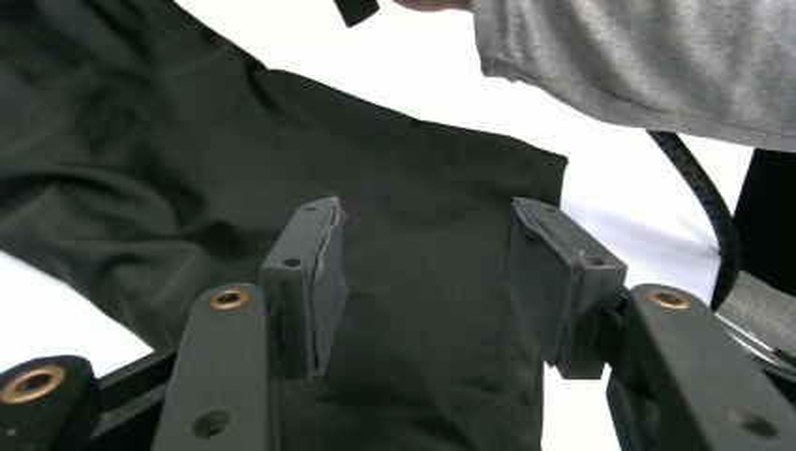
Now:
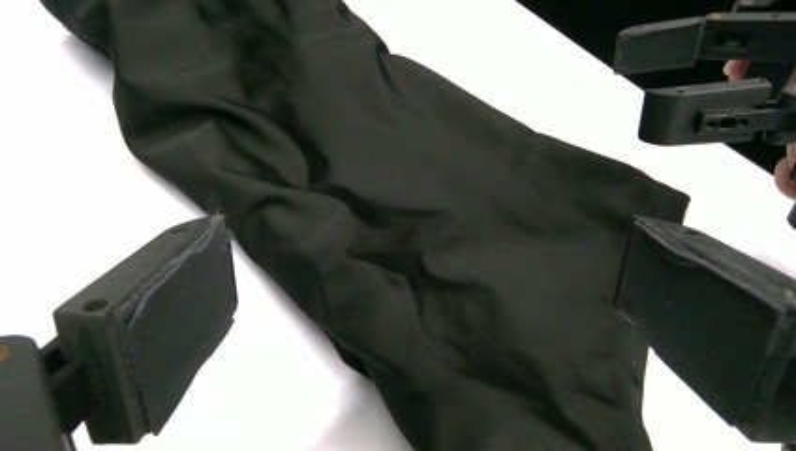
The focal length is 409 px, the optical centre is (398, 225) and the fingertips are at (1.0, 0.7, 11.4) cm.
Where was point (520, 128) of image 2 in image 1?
[405, 120]
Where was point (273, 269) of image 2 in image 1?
[134, 326]
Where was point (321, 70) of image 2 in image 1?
[189, 103]
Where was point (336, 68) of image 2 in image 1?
[206, 98]
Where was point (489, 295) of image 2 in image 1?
[368, 304]
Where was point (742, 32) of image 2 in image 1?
out of view
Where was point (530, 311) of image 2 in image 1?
[415, 309]
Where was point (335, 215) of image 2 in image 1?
[187, 260]
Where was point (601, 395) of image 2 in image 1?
[483, 383]
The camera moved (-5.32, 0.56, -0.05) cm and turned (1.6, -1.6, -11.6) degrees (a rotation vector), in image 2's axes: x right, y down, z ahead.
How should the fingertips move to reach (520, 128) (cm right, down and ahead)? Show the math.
Match in image 1: (405, 120)
Lens distortion: small
Without the rotation = (405, 120) rotated by (-1.6, 1.6, 11.6) degrees = (436, 137)
Parallax in x = 436 − 520 = -84 px
Pixels from centre = 436 − 398 = 38 px
Depth = (focal length × move right − pixels from centre × move ahead) ÷ parallax = (409 × (-5.32) − 38 × (-0.05)) ÷ (-84) = (-2175.88 − (-1.9)) ÷ (-84) = -2173.98 ÷ (-84) = 25.9 cm
Right of the camera = (x − centre x) × depth ÷ focal length = (520 − 398) × 25.9 ÷ 409 = 7.7 cm
Down from the camera = (y − centre y) × depth ÷ focal length = (128 − 225) × 25.9 ÷ 409 = -6.1 cm
Offset = (right, down, depth) − fingertips = (7.7, -6.1, 25.9) − (1.0, 0.7, 11.4) = (6.7, -6.8, 14.5) cm
Between the fingers? no
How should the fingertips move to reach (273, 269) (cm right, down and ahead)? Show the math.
Match in image 1: (134, 326)
Lens distortion: small
Without the rotation = (134, 326) rotated by (-1.6, 1.6, 11.6) degrees = (133, 283)
Parallax in x = 133 − 273 = -140 px
Pixels from centre = 133 − 398 = -265 px
Depth = (focal length × move right − pixels from centre × move ahead) ÷ parallax = (409 × (-5.32) − (-265) × (-0.05)) ÷ (-140) = (-2175.88 − 13.25) ÷ (-140) = -2189.13 ÷ (-140) = 15.6 cm
Right of the camera = (x − centre x) × depth ÷ focal length = (273 − 398) × 15.6 ÷ 409 = -4.8 cm
Down from the camera = (y − centre y) × depth ÷ focal length = (269 − 225) × 15.6 ÷ 409 = 1.7 cm
Offset = (right, down, depth) − fingertips = (-4.8, 1.7, 15.6) − (1.0, 0.7, 11.4) = (-5.8, 1.0, 4.2) cm
Between the fingers? no
